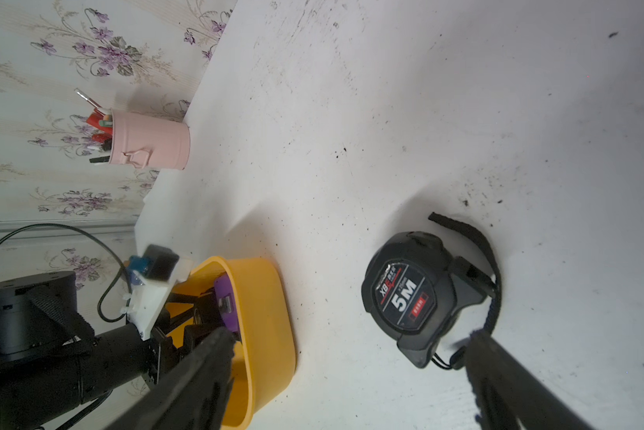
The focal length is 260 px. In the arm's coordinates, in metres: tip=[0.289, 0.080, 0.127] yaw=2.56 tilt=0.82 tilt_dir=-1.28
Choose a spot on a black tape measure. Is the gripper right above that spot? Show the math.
Black tape measure: at (420, 284)
Where the gripper would land: (433, 288)
Error right in the image: about -0.009 m
Error up in the image: about 0.000 m
Image right, in the arm's axes = (cos(yaw), sin(yaw)) = (cos(2.56), sin(2.56)) = (-0.836, 0.549)
Image up, in the arm's axes = (-sin(yaw), cos(yaw)) = (-0.549, -0.836)
Move = error right * image right + error up * image up = -0.009 * (-0.836, 0.549) + 0.000 * (-0.549, -0.836) = (0.008, -0.005) m
Goal = tip + move = (0.289, 0.080) + (0.008, -0.005) = (0.297, 0.075) m
Length of the move = sqrt(0.008^2 + (-0.005)^2) = 0.009 m
Lined up (within 0.02 m)? 0.009 < 0.02, so yes
